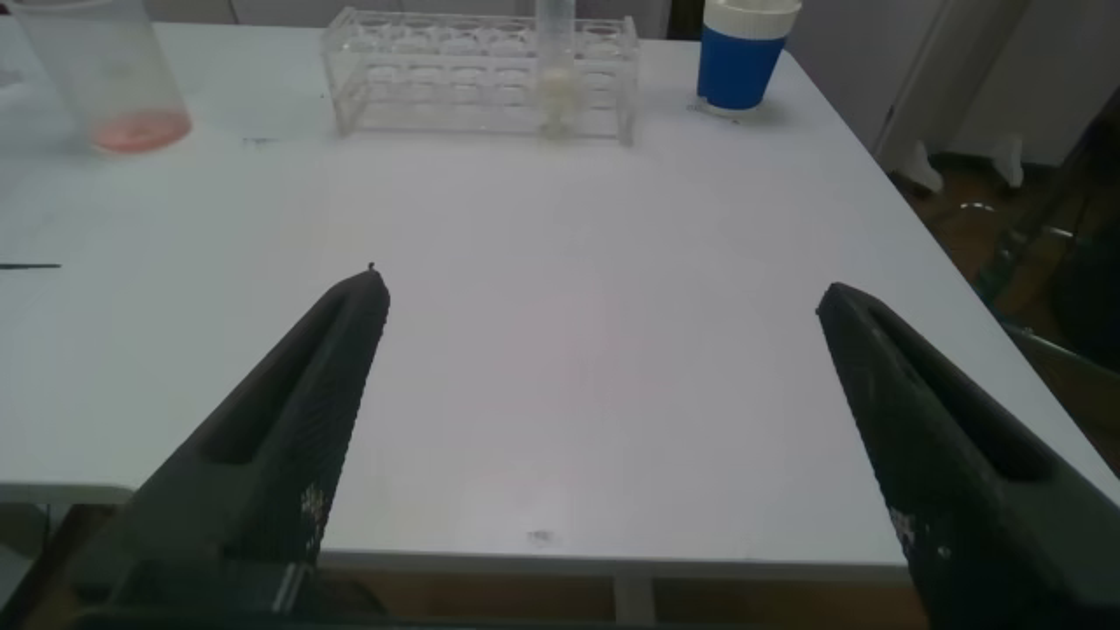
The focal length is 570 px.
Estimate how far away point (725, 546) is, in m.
0.23
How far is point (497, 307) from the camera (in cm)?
32.5
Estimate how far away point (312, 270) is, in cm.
34.3
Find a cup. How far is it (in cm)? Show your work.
Location: (748, 25)
Edge pixels: (703, 53), (778, 59)
Apparent span = √((778 − 703)² + (59 − 53)²) = 75 px
Real span ≈ 6.2 cm
Distance = focal length × real span / apparent span = 570 × 6.2 / 75 = 47.1 cm
